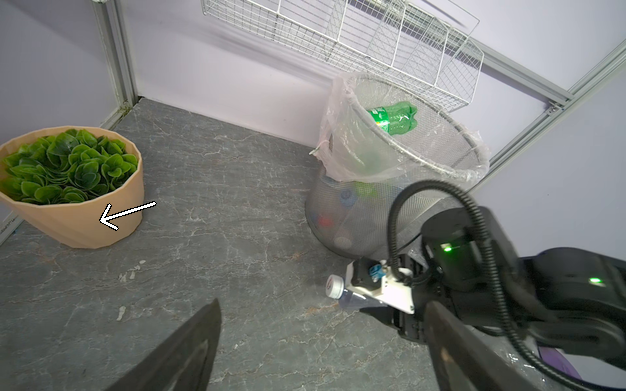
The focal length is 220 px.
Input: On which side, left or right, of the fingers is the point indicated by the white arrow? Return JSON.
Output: {"answer": "left"}
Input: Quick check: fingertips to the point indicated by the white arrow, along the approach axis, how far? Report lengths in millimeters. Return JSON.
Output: {"answer_mm": 185}
